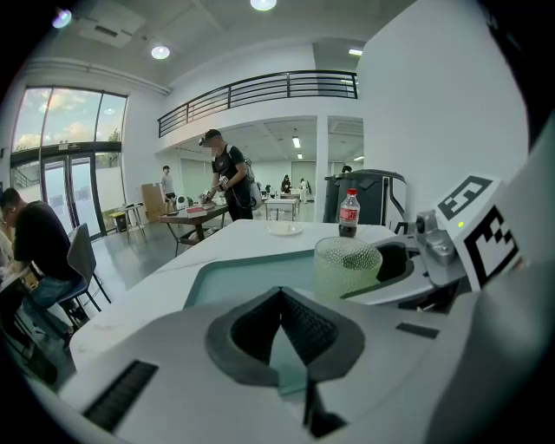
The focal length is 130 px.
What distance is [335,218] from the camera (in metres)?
1.938

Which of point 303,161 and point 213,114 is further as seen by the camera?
point 303,161

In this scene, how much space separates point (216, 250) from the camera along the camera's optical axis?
1.156ft

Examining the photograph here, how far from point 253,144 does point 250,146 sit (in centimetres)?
23.3

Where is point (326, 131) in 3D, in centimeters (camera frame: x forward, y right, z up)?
(220.7, 97.5, 182.3)

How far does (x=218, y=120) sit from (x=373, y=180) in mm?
3490

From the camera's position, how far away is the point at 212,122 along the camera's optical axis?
259.6 cm

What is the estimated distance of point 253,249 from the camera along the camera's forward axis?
1.181ft

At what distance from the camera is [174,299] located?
0.577 ft

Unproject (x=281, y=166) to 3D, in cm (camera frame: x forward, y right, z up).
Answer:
(507.5, 15.3, 230.8)

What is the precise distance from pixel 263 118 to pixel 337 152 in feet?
11.692

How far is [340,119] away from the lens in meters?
2.141

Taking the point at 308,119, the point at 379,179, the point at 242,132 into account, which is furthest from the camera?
the point at 242,132

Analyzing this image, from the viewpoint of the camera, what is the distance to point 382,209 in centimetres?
103.2

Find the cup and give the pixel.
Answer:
(348,268)

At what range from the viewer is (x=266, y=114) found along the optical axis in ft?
7.637

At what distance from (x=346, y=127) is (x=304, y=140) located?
1577 millimetres
